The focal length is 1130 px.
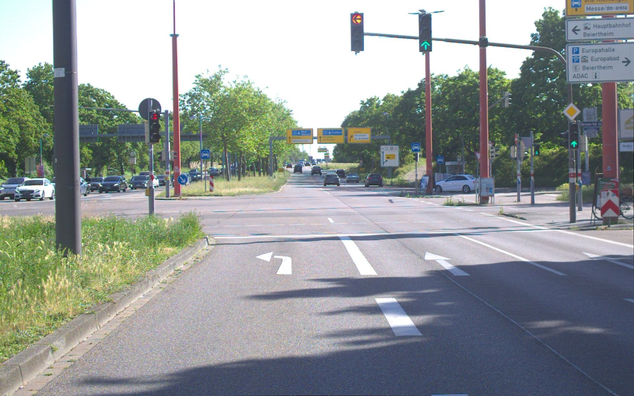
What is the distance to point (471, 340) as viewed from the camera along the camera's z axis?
10.5 m

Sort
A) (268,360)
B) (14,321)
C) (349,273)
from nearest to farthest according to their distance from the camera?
(268,360), (14,321), (349,273)

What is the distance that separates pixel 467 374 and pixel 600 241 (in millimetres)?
17424

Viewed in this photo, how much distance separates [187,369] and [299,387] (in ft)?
3.82

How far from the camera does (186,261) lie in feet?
58.7

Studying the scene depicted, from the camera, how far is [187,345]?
9993 mm

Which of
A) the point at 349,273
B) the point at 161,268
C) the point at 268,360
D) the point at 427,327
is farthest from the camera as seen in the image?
the point at 349,273

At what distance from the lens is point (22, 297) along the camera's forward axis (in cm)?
1009

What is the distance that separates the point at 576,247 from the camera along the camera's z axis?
910 inches

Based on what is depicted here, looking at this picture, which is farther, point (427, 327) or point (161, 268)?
point (161, 268)

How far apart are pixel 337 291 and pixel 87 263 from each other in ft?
10.6

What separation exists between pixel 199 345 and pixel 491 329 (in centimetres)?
305

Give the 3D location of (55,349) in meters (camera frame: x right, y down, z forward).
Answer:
(-2.04, 1.21, 8.88)

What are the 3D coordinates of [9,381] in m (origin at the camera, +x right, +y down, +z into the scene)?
(-2.04, 1.24, 7.55)

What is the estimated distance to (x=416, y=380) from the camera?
8448 mm

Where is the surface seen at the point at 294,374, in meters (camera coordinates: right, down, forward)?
(-0.16, 1.39, 8.78)

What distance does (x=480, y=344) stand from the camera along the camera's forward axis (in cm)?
1018

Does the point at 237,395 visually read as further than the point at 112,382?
No

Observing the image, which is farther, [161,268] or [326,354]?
[161,268]

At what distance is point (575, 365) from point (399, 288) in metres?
5.99

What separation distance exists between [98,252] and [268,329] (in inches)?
167

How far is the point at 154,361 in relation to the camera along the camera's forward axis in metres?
9.31

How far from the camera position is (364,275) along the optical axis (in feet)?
55.9
